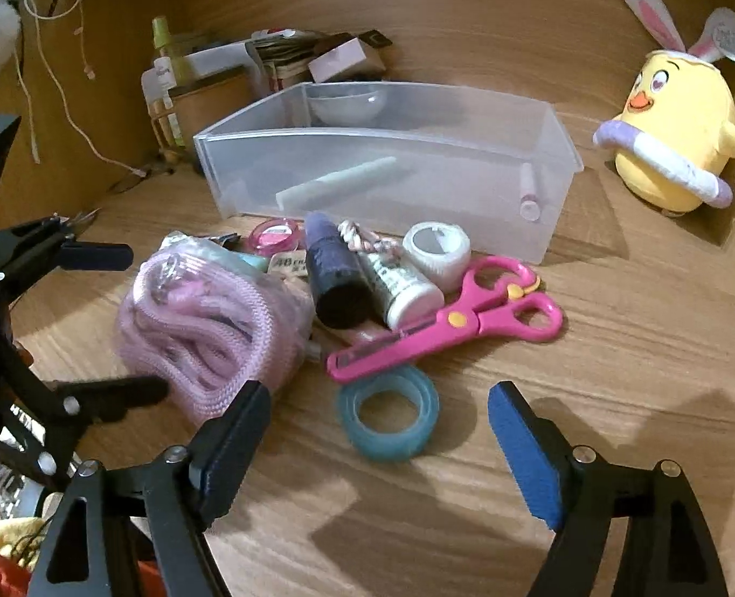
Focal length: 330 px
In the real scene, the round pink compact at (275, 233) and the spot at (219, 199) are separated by 7.6 cm, point to point.
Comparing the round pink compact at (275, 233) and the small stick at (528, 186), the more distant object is the round pink compact.
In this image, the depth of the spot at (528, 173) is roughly 15.2 cm.
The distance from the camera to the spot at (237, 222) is 25.7 cm.
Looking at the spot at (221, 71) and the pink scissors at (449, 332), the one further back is the spot at (221, 71).
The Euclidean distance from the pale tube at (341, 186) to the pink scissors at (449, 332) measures 12.0 cm.
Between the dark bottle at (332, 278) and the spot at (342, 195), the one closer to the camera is the dark bottle at (332, 278).
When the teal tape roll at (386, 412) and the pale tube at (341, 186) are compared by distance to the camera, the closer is the teal tape roll.
